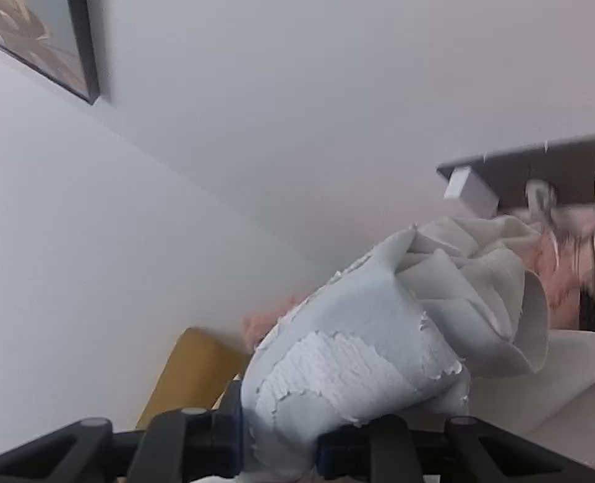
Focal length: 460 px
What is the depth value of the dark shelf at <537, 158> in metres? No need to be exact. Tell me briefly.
About 0.40 m from the camera.
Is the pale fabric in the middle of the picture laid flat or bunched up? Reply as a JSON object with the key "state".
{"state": "bunched up"}
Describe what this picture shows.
A black gripper holds up a bunched, pale grey-white cloth with frayed edges in a room with white walls, a framed picture at the top left, a mustard-coloured object below and a grey shelf on the right.
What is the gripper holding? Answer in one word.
Cloth
